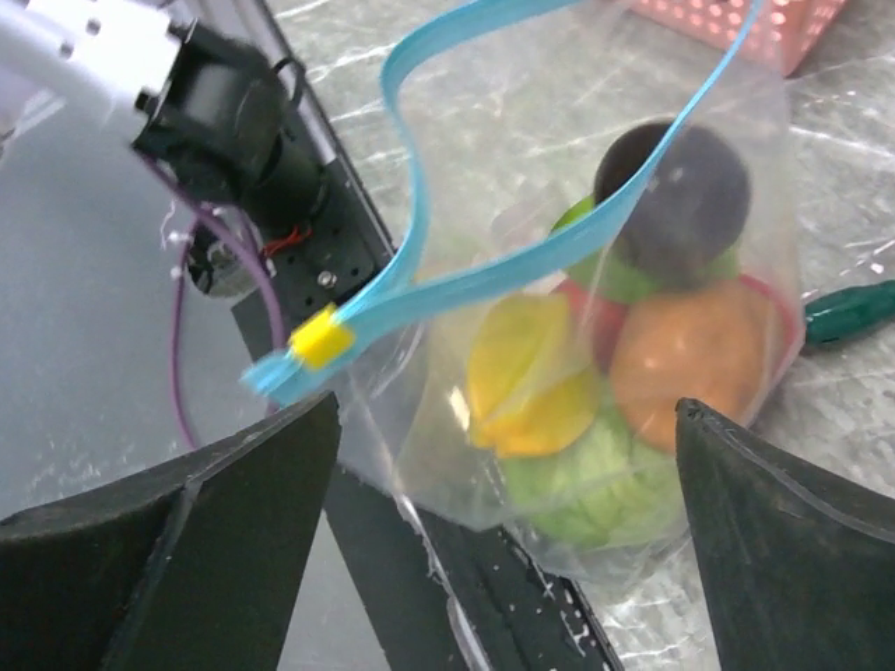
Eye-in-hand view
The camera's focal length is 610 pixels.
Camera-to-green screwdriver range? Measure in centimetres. Roughly 34.4 cm from the viewpoint.
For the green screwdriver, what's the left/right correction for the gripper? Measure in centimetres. From here, 18.8 cm to the right.
